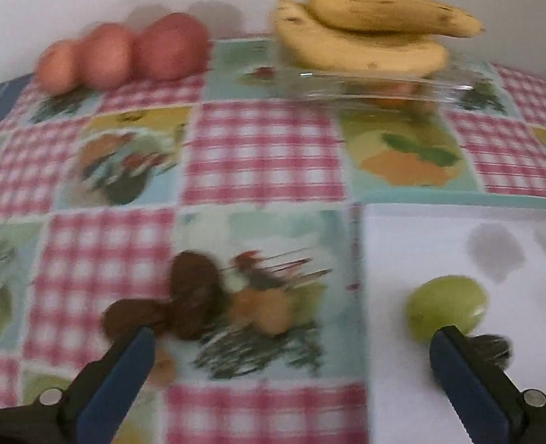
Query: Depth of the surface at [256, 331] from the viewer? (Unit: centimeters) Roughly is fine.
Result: Maybe 19 cm.
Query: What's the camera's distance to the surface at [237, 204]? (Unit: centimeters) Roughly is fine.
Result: Its depth is about 23 cm.
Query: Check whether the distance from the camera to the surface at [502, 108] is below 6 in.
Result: no
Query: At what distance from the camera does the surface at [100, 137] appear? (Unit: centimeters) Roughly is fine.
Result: It's roughly 28 cm from the lens.
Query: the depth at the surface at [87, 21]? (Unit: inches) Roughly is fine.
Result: 13 in or so.
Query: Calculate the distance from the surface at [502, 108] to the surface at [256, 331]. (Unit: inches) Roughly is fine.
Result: Around 14 in, point to point.
